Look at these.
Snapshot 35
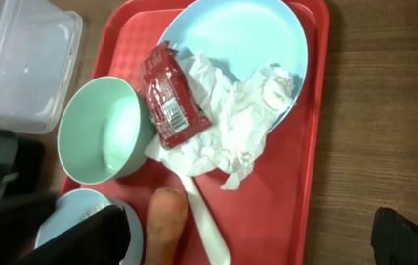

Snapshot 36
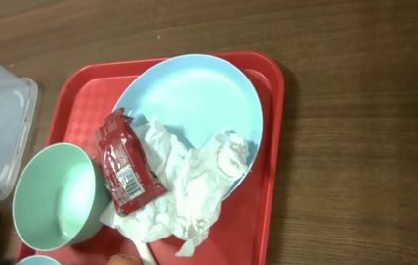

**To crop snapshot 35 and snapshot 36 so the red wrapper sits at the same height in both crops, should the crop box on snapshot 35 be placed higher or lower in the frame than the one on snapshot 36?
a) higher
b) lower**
a) higher

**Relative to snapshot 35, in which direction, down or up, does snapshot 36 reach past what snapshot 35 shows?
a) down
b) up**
b) up

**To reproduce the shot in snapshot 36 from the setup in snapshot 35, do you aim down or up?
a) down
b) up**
b) up

